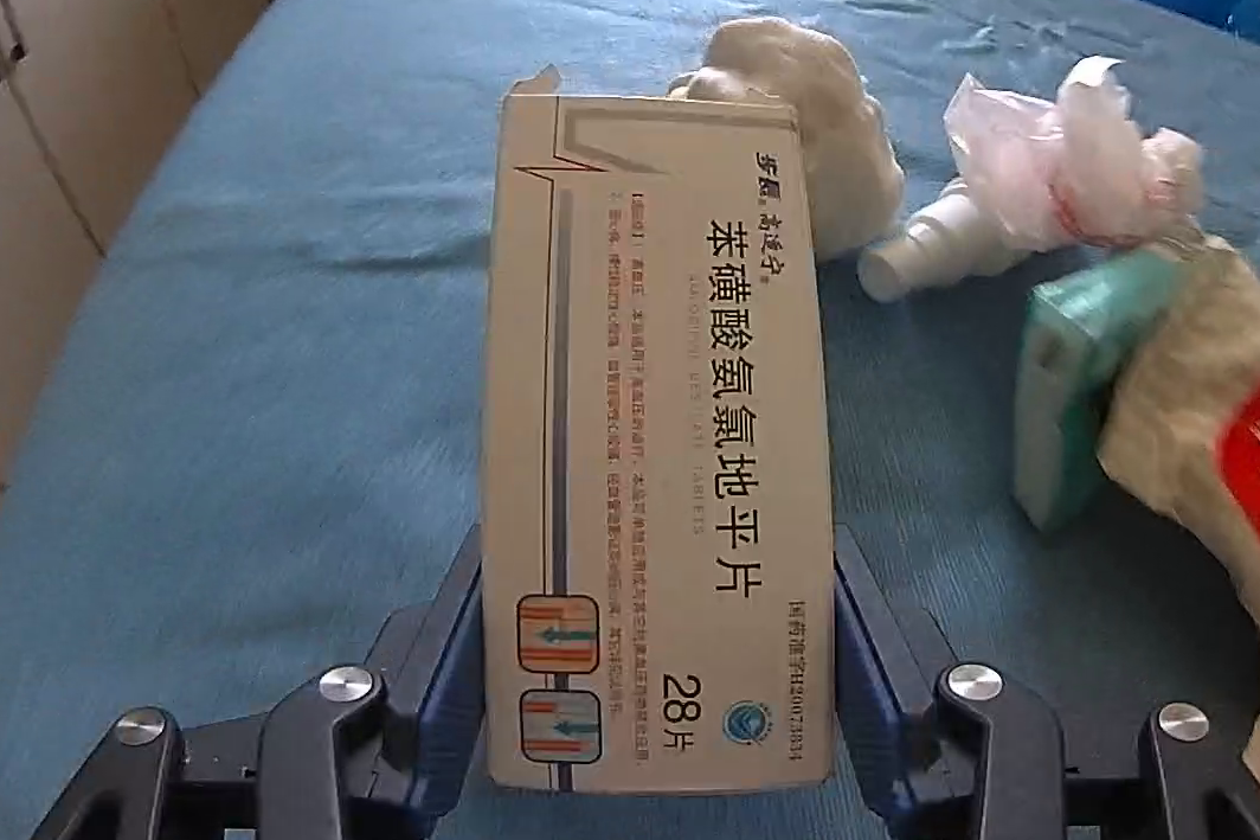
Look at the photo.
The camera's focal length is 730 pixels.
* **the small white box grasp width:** 5 cm
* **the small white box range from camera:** 10 cm
